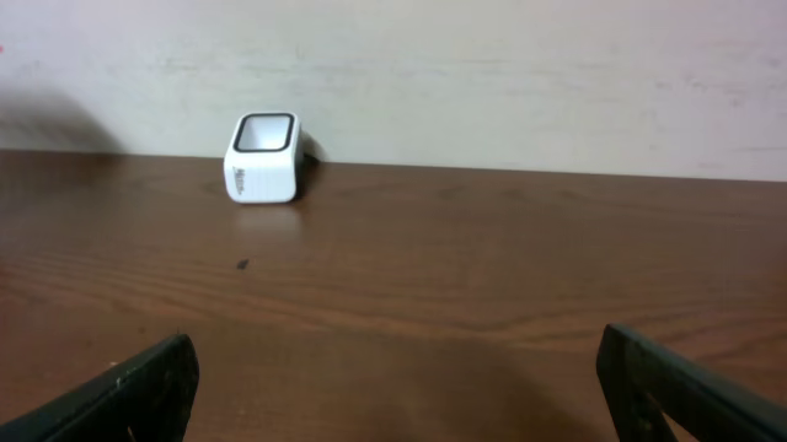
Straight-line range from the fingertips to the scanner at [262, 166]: 0.430 m.
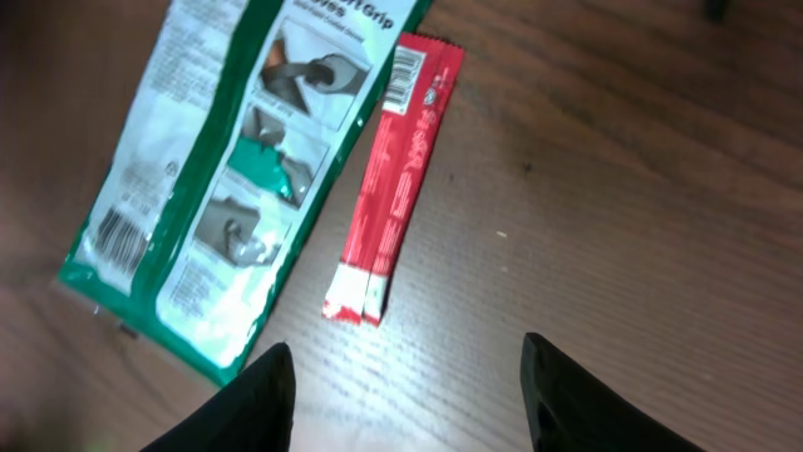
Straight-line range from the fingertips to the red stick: 0.130 m.
